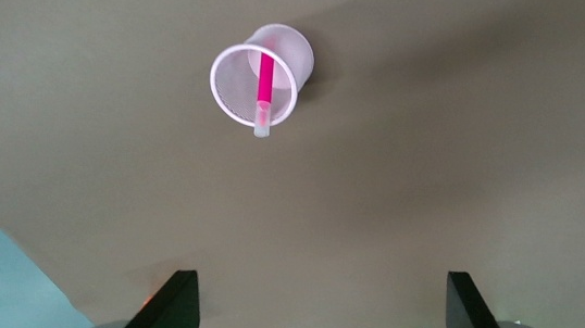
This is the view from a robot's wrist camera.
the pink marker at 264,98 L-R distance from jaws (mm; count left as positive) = +81
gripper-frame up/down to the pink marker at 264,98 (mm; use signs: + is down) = -62
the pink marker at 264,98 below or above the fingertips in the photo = above
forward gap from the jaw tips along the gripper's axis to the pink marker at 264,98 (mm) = 282
